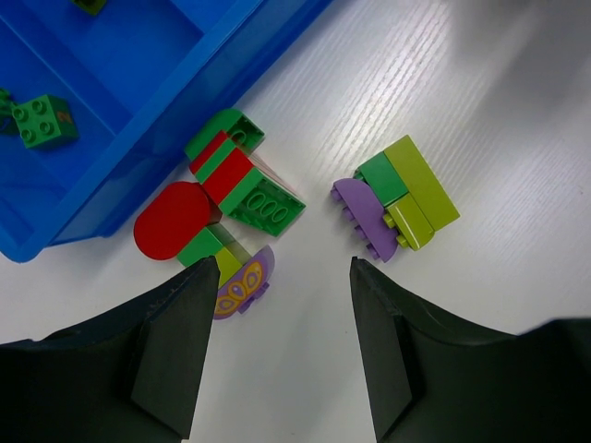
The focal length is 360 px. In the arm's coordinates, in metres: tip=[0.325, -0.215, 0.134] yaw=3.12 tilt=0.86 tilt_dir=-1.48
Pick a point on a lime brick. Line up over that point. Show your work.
Lime brick: pixel (404, 216)
Spot straight below the gripper: (311, 243)
Offset right in the image ≈ 0.063 m
Offset up in the image ≈ 0.019 m
Image right, in the arm's axes = (cos(yaw), sin(yaw)) = (cos(3.12), sin(3.12)) = (-1.000, 0.022)
Image up, in the arm's axes = (-sin(yaw), cos(yaw)) = (-0.022, -1.000)
Move = offset right · image right + offset up · image up = 0.063 · (-1.000, 0.022) + 0.019 · (-0.022, -1.000) = (-0.063, -0.018) m
Goal = tip + move = (0.325, -0.215) + (-0.063, -0.018) = (0.262, -0.233) m
Length of the move = √((-0.063)² + (-0.018)²) = 0.066 m
Already lined up (within 0.02 m)? 0.066 ≥ 0.02, so no
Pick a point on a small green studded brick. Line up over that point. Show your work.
Small green studded brick: pixel (43, 120)
Spot straight below the gripper: (311, 243)
Offset right in the image ≈ -0.194 m
Offset up in the image ≈ 0.093 m
Image right, in the arm's axes = (cos(yaw), sin(yaw)) = (cos(3.12), sin(3.12)) = (-1.000, 0.022)
Image up, in the arm's axes = (-sin(yaw), cos(yaw)) = (-0.022, -1.000)
Move = offset right · image right + offset up · image up = -0.194 · (-1.000, 0.022) + 0.093 · (-0.022, -1.000) = (0.192, -0.097) m
Goal = tip + move = (0.325, -0.215) + (0.192, -0.097) = (0.517, -0.312) m
Length of the move = √(0.192² + (-0.097)²) = 0.215 m
Already lined up (within 0.02 m)? 0.215 ≥ 0.02, so no
